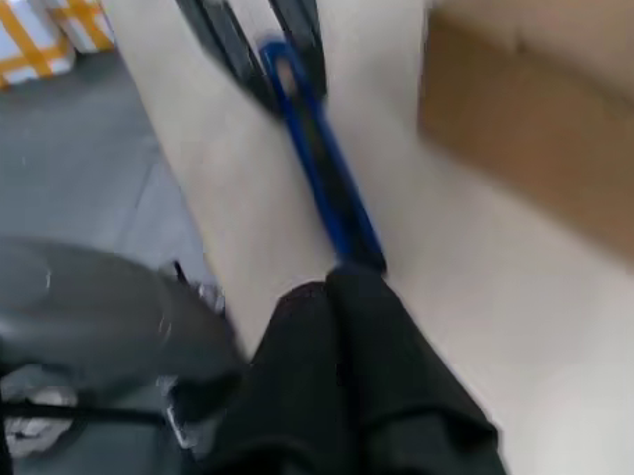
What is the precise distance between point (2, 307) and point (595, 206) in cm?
32.0

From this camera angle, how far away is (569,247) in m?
0.21

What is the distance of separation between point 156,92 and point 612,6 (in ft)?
0.66

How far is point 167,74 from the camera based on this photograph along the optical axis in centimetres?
27.9

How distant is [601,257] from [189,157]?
0.18 meters

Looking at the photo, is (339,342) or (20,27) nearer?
(339,342)

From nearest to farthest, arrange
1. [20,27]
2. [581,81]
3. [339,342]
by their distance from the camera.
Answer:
[339,342] → [581,81] → [20,27]

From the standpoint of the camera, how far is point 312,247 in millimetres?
225

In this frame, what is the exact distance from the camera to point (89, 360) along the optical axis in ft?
1.28

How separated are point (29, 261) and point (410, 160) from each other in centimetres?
26.2

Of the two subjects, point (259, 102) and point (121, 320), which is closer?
point (259, 102)

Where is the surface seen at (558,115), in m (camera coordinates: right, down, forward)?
(0.078, -0.040, 0.180)

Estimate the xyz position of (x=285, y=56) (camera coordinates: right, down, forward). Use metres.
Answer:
(-0.013, -0.070, 0.213)

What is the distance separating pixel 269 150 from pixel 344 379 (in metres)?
0.19

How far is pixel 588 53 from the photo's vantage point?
0.560ft

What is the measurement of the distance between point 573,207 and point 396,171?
2.78 inches

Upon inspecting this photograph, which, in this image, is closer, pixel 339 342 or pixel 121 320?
pixel 339 342

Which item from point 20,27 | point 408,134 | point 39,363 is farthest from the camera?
point 20,27

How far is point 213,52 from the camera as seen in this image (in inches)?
7.77

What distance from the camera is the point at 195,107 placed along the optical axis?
10.53 inches

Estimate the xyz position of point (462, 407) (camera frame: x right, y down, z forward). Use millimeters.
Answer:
(17, 20, 63)

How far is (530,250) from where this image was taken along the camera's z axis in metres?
0.21

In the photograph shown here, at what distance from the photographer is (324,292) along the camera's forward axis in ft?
0.28
